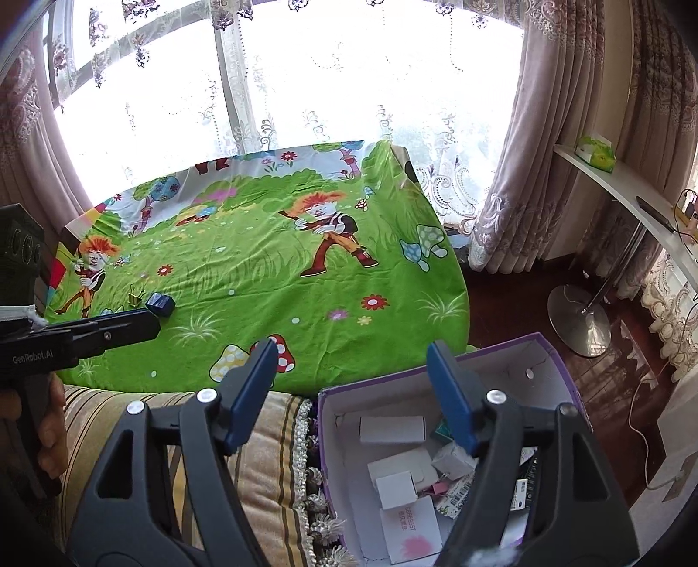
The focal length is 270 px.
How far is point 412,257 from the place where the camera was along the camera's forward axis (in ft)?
1.31

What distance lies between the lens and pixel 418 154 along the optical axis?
848mm

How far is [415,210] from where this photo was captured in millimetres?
418

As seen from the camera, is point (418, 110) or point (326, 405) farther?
point (418, 110)

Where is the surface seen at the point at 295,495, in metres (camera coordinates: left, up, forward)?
(0.047, -0.180, 0.155)

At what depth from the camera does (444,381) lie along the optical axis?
0.306ft

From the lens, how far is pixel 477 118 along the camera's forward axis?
29.05 inches

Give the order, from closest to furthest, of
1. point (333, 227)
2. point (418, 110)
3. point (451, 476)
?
1. point (451, 476)
2. point (333, 227)
3. point (418, 110)

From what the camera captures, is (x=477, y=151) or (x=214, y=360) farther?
(x=477, y=151)

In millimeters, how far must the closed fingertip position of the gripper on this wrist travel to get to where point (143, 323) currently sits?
136

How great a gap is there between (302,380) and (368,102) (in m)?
0.74

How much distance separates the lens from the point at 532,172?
2.372ft

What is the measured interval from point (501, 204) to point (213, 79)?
3.478 ft

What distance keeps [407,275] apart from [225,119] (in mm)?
727

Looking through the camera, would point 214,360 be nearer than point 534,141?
Yes

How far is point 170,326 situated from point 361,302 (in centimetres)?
30.1

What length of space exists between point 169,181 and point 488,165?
1.12 m

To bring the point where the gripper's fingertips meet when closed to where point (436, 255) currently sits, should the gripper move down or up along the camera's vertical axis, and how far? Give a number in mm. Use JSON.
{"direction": "up", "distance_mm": 60}

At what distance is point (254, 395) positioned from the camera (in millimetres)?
85

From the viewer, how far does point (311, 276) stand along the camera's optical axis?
40.6cm

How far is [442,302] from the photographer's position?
35.4cm

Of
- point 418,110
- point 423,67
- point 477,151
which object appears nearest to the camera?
point 423,67

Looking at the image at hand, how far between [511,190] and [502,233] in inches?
7.47

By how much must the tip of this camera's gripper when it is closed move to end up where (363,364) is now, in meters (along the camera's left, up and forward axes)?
(-0.010, -0.073, 0.171)

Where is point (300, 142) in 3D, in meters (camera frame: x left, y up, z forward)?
(0.157, 0.382, 0.724)

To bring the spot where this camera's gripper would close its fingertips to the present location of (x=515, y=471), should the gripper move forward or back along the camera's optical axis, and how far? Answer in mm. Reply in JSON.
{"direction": "back", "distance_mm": 86}

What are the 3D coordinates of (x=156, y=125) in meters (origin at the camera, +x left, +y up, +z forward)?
(0.609, 0.452, 0.571)
